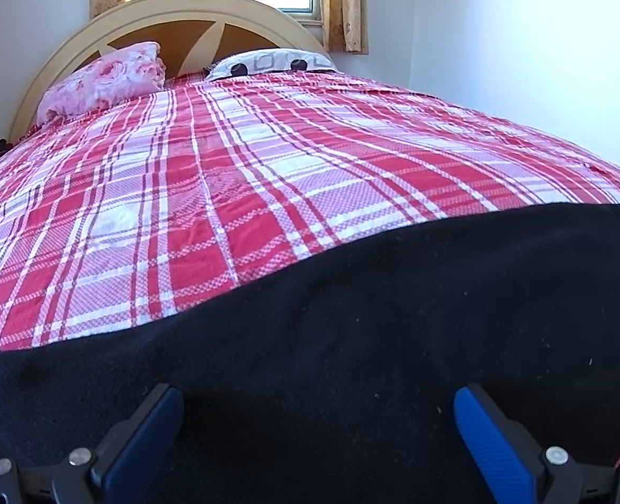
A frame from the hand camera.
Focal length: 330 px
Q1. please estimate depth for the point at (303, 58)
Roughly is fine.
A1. 1.33 metres

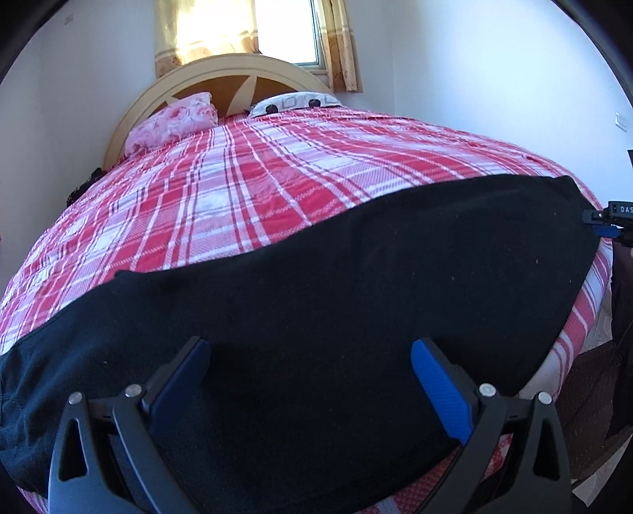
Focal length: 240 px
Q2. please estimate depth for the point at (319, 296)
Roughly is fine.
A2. 0.13 metres

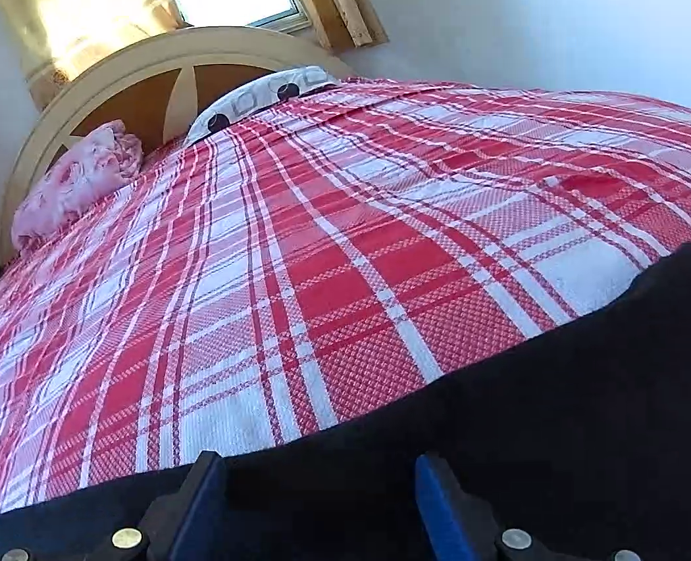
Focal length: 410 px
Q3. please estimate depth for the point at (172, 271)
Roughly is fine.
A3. 0.37 metres

